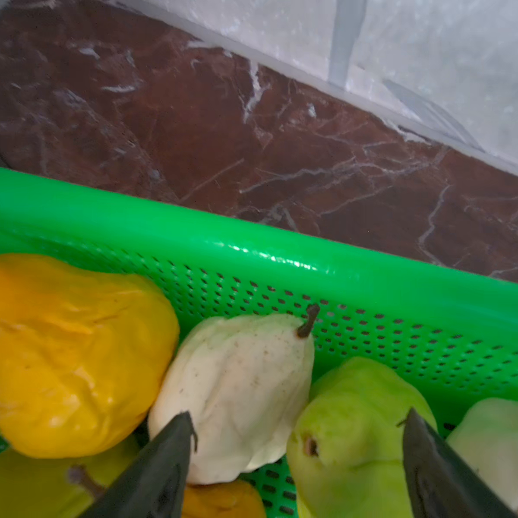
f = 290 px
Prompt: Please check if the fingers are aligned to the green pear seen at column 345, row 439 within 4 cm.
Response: yes

